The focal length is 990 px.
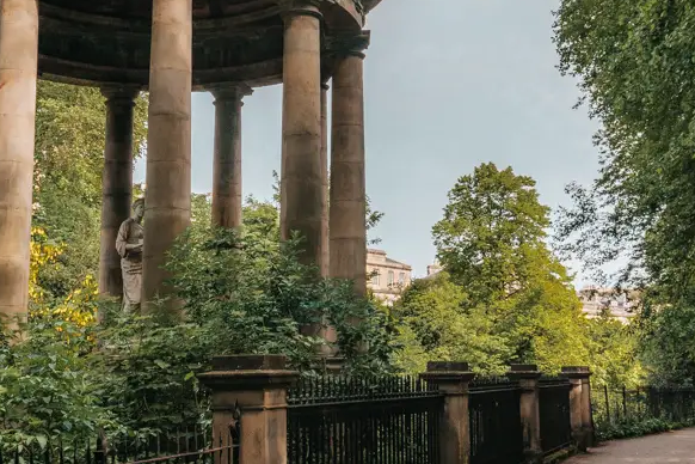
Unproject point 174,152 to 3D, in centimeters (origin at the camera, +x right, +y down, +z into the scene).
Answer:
(-290, -135, 1680)

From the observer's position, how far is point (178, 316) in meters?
14.8

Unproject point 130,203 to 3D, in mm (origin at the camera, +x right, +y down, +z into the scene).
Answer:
(-5205, -688, 24078)

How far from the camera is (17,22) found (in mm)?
17109

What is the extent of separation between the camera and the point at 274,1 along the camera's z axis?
73.9ft

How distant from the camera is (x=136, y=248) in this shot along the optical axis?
20.0 meters

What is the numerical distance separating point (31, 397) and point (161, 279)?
28.3ft

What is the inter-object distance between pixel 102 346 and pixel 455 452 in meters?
4.99

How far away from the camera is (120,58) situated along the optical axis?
977 inches

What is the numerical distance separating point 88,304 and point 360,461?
1134 centimetres

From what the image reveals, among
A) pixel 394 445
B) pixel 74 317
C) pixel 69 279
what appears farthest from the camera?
pixel 69 279

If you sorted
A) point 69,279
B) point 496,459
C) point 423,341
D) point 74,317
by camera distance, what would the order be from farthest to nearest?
point 69,279, point 423,341, point 74,317, point 496,459

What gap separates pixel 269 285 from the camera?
14.0m

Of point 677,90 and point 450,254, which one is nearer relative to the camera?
point 677,90

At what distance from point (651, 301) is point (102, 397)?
1589 cm

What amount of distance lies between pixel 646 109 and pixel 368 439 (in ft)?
23.4

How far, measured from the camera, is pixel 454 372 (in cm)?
1346

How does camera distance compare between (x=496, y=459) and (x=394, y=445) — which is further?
(x=496, y=459)

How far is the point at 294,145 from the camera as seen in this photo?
18.5 metres

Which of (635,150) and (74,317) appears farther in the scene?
(74,317)

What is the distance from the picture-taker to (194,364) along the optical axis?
40.5 ft

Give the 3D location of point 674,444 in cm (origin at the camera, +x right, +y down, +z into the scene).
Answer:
(912, 591, 2737)

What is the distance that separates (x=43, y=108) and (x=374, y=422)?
29027 mm
